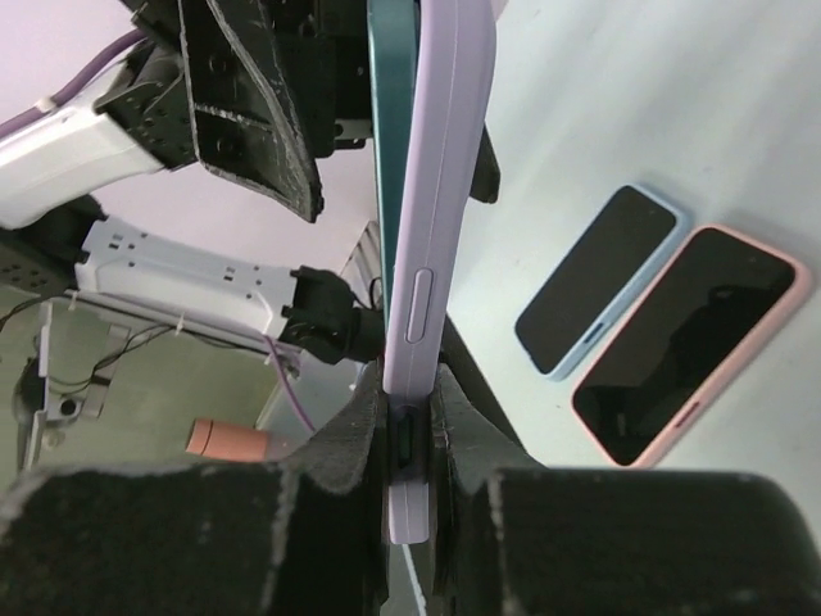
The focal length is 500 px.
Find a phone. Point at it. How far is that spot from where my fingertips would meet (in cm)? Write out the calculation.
Where the fingertips would meet: pixel (412, 368), depth ≈ 14.9 cm
Phone: pixel (727, 289), depth ≈ 27.8 cm
Ahead = object depth − fingertip depth = 27.8 − 14.9 = 12.9 cm
Right of the fingertips ≈ 17.5 cm
Down from the fingertips ≈ -2.9 cm
Total distance = √(ahead² + right² + down²) = √(12.9² + 17.5² + (-2.9)²) = 21.9 cm
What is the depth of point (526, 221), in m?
0.481
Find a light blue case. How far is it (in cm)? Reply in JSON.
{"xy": [668, 247], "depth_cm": 32.4}
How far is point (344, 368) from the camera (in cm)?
74.4
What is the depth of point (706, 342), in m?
0.279
